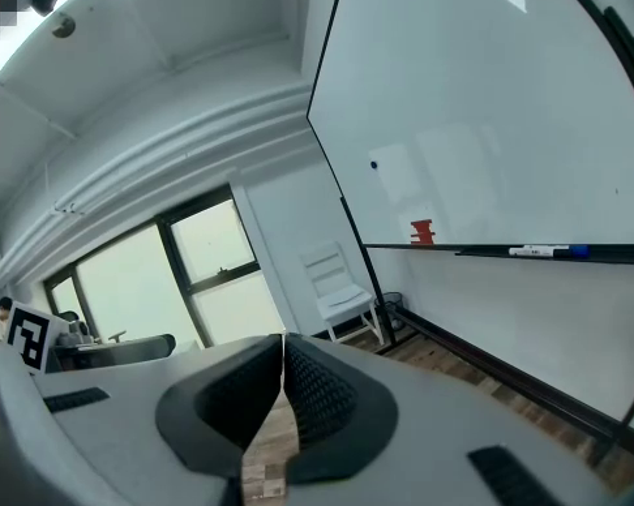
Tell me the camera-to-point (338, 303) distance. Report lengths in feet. Roughly 5.0 feet.
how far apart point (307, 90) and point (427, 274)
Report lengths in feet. Roughly 5.2 feet.
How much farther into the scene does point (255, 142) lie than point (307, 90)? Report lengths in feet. Roughly 1.3 feet.
